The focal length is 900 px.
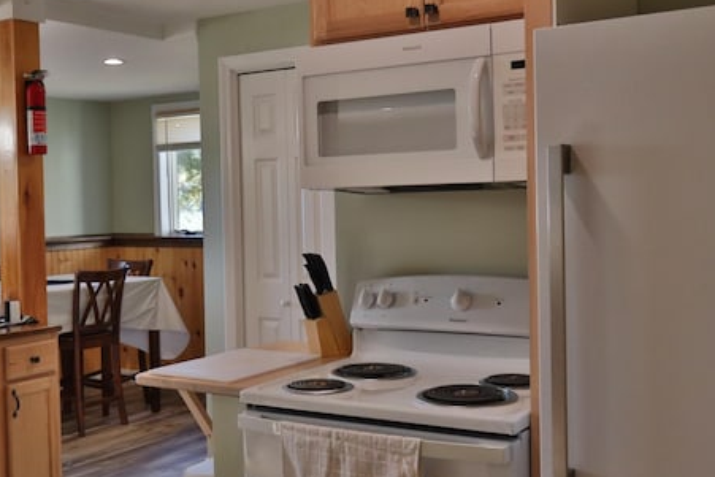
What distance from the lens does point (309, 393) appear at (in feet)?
7.02

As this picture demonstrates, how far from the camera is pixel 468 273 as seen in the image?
106 inches

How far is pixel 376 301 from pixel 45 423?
5.36 feet

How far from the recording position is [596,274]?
1685 mm

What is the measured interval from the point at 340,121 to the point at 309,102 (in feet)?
0.34

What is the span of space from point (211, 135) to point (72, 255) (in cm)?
304

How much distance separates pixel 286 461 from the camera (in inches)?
82.2

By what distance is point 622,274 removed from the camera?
65.5 inches

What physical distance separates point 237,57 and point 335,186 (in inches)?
77.5

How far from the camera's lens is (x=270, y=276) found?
14.2ft

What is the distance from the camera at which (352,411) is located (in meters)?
2.03

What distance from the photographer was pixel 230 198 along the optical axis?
4.36 meters

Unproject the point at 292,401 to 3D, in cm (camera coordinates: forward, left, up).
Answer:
(212, 15, -39)

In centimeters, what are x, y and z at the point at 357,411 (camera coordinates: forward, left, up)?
(202, 0, -39)

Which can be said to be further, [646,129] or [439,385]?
[439,385]

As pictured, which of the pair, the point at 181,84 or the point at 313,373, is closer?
the point at 313,373

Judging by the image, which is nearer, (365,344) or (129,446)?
(365,344)

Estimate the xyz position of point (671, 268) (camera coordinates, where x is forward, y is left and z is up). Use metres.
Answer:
(1.62, -0.55, -0.05)

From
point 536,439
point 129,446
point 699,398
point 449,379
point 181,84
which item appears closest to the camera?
point 699,398

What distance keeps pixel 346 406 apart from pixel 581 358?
1.88 ft

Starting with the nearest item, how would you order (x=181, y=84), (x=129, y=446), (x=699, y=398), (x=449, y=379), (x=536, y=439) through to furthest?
(x=699, y=398), (x=536, y=439), (x=449, y=379), (x=129, y=446), (x=181, y=84)

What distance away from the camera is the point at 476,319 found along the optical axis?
2.47 meters

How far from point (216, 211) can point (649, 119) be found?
10.4 ft
